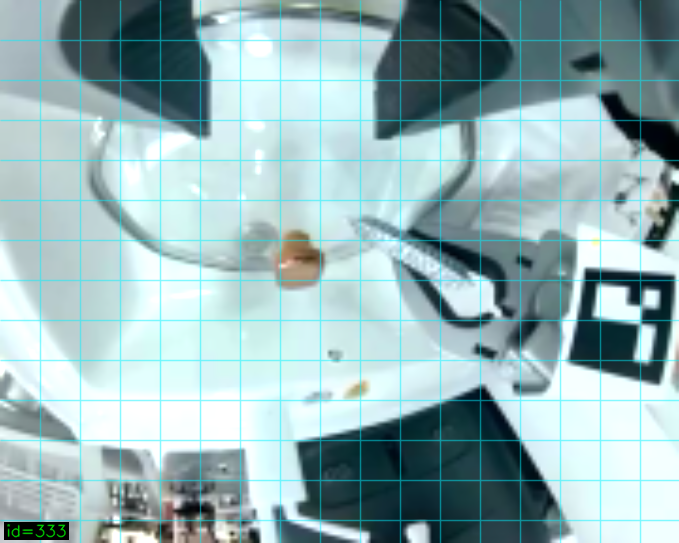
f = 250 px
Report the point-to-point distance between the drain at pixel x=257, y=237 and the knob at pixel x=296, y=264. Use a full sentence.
The real-world distance between the drain at pixel x=257, y=237 and the knob at pixel x=296, y=264 is approximately 0.177 meters.
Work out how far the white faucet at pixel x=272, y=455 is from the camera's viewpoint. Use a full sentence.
The white faucet at pixel x=272, y=455 lies at roughly 0.212 meters from the camera.
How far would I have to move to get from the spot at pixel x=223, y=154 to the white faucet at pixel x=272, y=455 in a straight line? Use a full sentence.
The distance of the spot at pixel x=223, y=154 from the white faucet at pixel x=272, y=455 is about 0.324 meters.
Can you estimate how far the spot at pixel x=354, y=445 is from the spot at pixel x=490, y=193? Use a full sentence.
The estimated distance from the spot at pixel x=354, y=445 to the spot at pixel x=490, y=193 is 0.485 meters.
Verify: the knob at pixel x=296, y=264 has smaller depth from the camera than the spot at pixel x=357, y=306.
Yes
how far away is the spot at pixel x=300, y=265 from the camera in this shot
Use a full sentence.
The range from the camera to the spot at pixel x=300, y=265 is 0.163 meters.
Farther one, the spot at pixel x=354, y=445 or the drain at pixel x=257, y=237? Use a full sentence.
In terms of distance to the camera, between the spot at pixel x=354, y=445 and the drain at pixel x=257, y=237 the larger belongs to the spot at pixel x=354, y=445.
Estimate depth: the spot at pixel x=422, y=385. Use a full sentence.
Measured from the camera, the spot at pixel x=422, y=385 is 0.373 meters away.
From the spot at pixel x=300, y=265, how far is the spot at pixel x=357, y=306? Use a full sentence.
The real-world distance between the spot at pixel x=300, y=265 and the spot at pixel x=357, y=306 is approximately 0.214 meters.
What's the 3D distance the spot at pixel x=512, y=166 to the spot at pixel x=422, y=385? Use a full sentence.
The segment joining the spot at pixel x=512, y=166 and the spot at pixel x=422, y=385 has a length of 0.322 meters.
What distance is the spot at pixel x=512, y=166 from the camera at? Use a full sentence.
The spot at pixel x=512, y=166 sits 0.202 meters from the camera.
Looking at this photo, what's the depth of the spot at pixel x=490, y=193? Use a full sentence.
The spot at pixel x=490, y=193 has a depth from the camera of 0.228 meters.
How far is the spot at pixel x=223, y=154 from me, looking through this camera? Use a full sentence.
The spot at pixel x=223, y=154 is at a depth of 0.230 meters.
